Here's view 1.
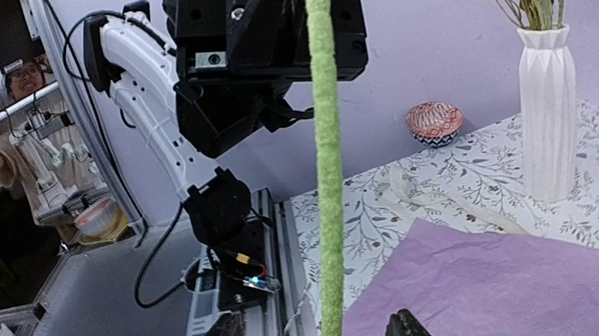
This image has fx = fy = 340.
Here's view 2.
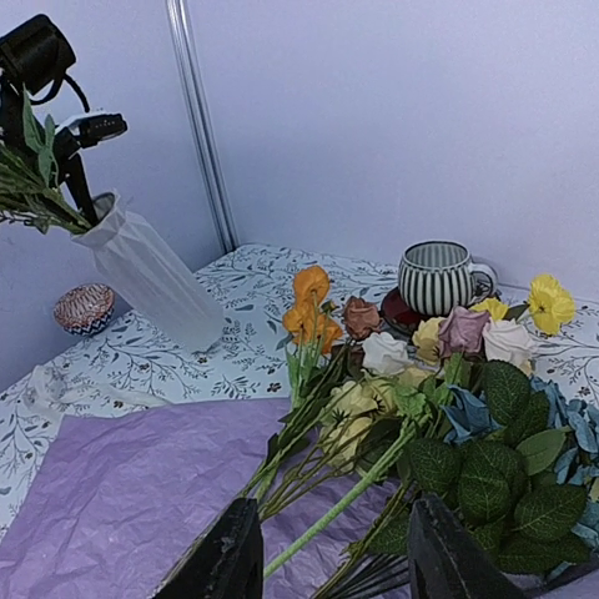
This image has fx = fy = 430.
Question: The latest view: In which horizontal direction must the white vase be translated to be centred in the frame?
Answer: right

